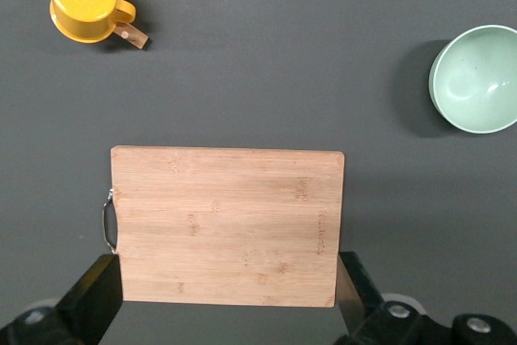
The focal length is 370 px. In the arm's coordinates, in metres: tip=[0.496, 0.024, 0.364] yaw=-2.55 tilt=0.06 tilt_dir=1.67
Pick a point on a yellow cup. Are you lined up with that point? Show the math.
Yellow cup: pixel (86, 8)
Going straight down, the gripper lands at: (253, 145)
Error right in the picture ≈ -0.175 m
Error up in the picture ≈ 0.172 m
Picture right, in the arm's axes = (cos(yaw), sin(yaw)) = (cos(-2.55), sin(-2.55)) = (-0.830, -0.558)
Picture up, in the arm's axes = (-sin(yaw), cos(yaw)) = (0.558, -0.830)
Move = error right × picture right + error up × picture up = -0.175 × (-0.830, -0.558) + 0.172 × (0.558, -0.830) = (0.241, -0.045) m
New position = tip + move = (0.496, 0.024) + (0.241, -0.045) = (0.737, -0.021) m
Distance to move = √(0.241² + (-0.045)²) = 0.245 m
Lined up (within 0.02 m)? 0.245 ≥ 0.02, so no
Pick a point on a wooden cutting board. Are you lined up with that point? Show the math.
Wooden cutting board: pixel (222, 226)
Going straight down, the gripper lands at: (253, 145)
Error right in the picture ≈ -0.048 m
Error up in the picture ≈ -0.117 m
Picture right, in the arm's axes = (cos(yaw), sin(yaw)) = (cos(-2.55), sin(-2.55)) = (-0.830, -0.558)
Picture up, in the arm's axes = (-sin(yaw), cos(yaw)) = (0.558, -0.830)
Move = error right × picture right + error up × picture up = -0.048 × (-0.830, -0.558) + (-0.117) × (0.558, -0.830) = (-0.025, 0.124) m
New position = tip + move = (0.496, 0.024) + (-0.025, 0.124) = (0.471, 0.148) m
Distance to move = √((-0.025)² + 0.124²) = 0.126 m
Lined up (within 0.02 m)? 0.126 ≥ 0.02, so no
